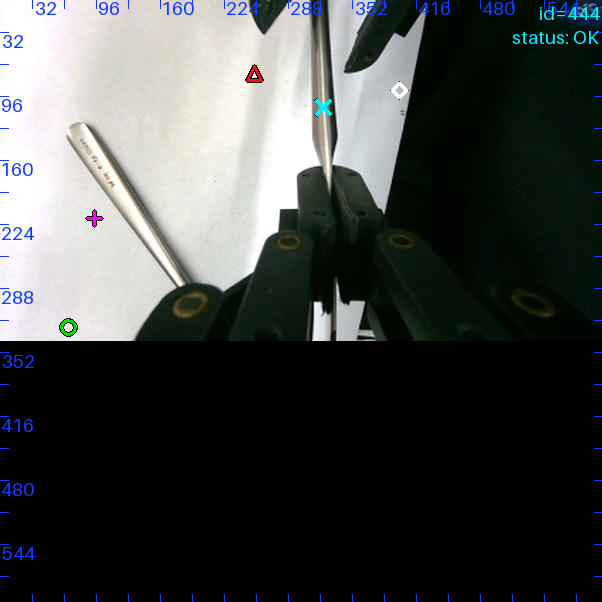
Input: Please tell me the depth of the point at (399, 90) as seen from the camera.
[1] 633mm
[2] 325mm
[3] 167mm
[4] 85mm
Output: [3] 167mm
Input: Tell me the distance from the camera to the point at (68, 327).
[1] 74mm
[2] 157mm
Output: [2] 157mm
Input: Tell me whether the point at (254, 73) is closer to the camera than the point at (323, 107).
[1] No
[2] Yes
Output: [1] No
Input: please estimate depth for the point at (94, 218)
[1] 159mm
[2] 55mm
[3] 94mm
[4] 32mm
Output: [1] 159mm
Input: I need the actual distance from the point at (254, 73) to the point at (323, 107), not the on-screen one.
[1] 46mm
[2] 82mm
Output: [2] 82mm
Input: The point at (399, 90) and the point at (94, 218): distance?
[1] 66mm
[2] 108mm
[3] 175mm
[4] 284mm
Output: [3] 175mm
